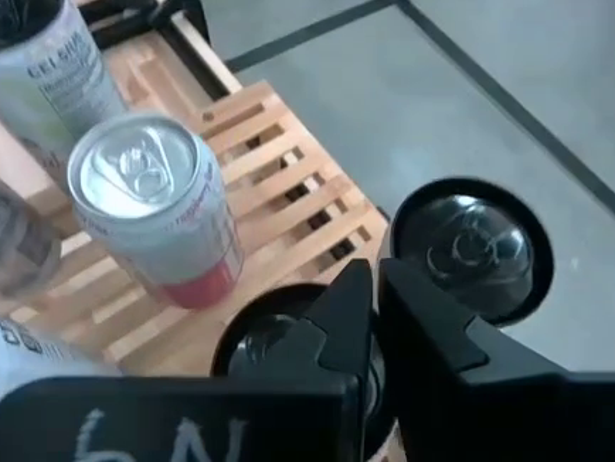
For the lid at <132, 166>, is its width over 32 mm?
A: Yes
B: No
A
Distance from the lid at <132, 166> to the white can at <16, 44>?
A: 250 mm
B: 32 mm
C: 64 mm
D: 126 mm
C
